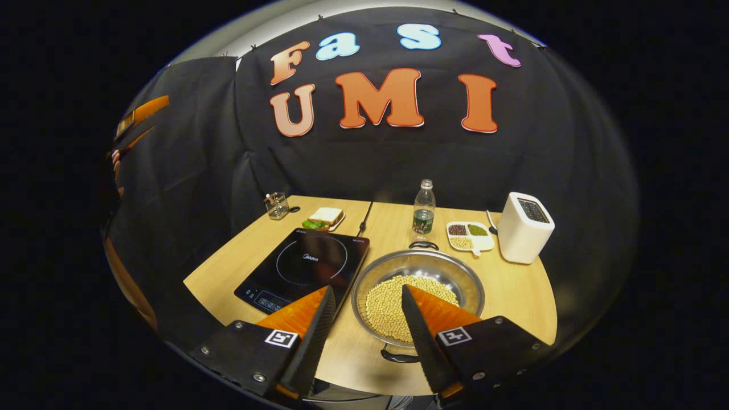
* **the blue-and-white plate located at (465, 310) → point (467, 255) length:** not in view
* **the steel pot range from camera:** 352 mm
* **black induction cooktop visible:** Y
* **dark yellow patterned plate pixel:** dark yellow patterned plate not found
